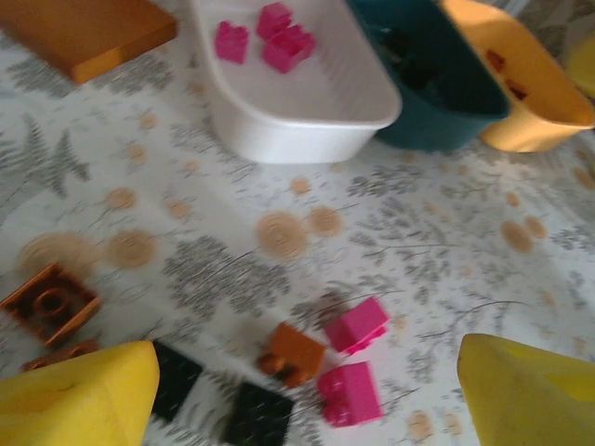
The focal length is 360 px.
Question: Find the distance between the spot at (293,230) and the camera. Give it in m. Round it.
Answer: 0.29 m

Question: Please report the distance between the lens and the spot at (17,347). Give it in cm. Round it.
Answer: 19 cm

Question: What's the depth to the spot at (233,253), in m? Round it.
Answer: 0.26 m

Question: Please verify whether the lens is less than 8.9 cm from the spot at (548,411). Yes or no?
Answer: yes

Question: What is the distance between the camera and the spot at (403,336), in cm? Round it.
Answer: 27 cm

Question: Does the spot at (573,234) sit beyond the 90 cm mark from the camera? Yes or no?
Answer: no

